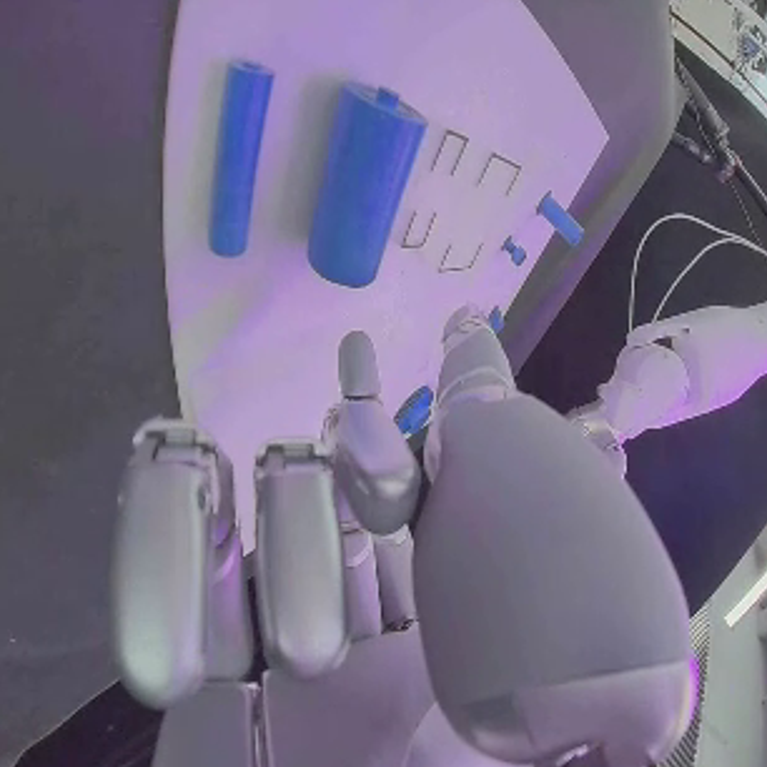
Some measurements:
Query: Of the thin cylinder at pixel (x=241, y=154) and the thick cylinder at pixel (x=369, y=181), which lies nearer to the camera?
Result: the thin cylinder
